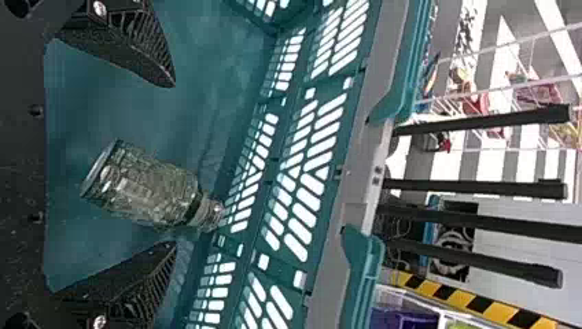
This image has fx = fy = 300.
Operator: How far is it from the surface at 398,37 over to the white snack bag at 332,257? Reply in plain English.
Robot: I can't answer that: there isn't a white snack bag in the photo.
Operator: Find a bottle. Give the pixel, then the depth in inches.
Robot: 147,184, 10.5 in
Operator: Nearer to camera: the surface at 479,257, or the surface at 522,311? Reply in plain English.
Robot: The surface at 479,257, I think.
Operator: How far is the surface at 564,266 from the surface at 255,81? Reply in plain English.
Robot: Looks like 68.5 in.
